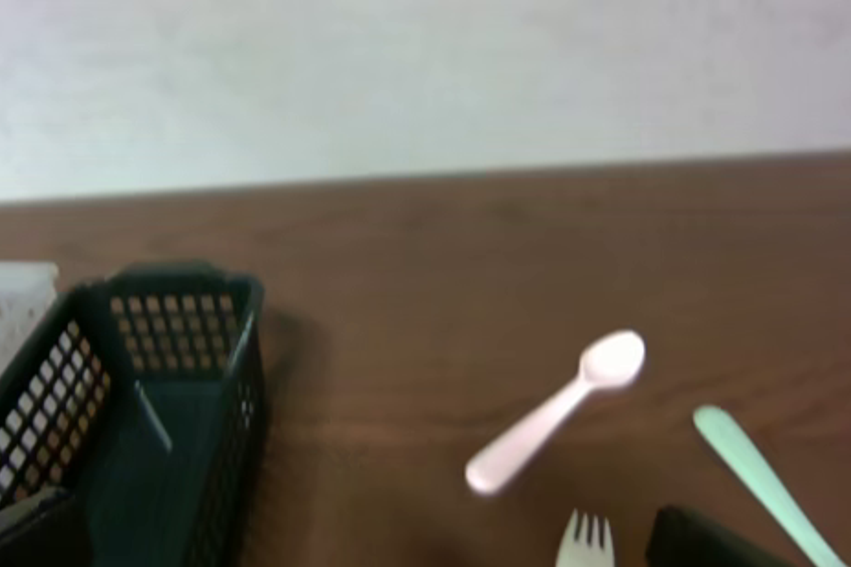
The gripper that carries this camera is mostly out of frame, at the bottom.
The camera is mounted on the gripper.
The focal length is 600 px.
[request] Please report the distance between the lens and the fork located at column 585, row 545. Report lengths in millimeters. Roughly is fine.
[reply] 300
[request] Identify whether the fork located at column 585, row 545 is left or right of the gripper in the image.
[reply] right
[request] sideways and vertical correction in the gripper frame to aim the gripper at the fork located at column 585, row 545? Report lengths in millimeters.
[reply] 112 right / 155 down
